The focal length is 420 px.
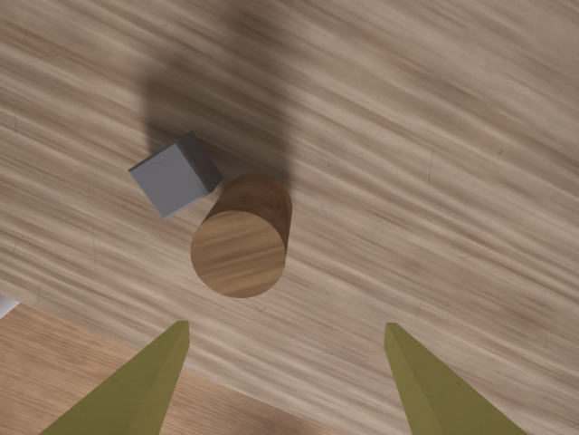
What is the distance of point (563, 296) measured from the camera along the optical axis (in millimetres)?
233

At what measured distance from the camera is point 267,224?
0.164 meters

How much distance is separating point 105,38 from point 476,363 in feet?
0.871

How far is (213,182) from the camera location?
20.1 cm

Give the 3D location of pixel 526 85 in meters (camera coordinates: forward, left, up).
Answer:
(0.197, -0.110, 0.061)

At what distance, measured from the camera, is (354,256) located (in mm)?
231

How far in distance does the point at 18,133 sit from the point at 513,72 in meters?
0.244

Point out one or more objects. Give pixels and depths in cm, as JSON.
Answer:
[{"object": "cylinder", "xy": [244, 237], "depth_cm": 16.7}, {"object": "cube", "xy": [176, 175], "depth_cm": 19.1}]

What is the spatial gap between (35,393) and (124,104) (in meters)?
1.300

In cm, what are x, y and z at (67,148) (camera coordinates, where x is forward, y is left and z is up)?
(21.9, 11.4, 3.6)

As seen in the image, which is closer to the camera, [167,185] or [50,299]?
[167,185]

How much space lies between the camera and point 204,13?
0.635 ft

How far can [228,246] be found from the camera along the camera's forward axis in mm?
169

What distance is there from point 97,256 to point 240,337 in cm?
9.4

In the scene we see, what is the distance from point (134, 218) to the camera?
0.230 m

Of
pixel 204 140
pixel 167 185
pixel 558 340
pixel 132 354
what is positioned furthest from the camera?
pixel 132 354

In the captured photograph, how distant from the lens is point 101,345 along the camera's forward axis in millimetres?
1130

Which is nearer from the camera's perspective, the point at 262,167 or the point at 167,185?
the point at 167,185
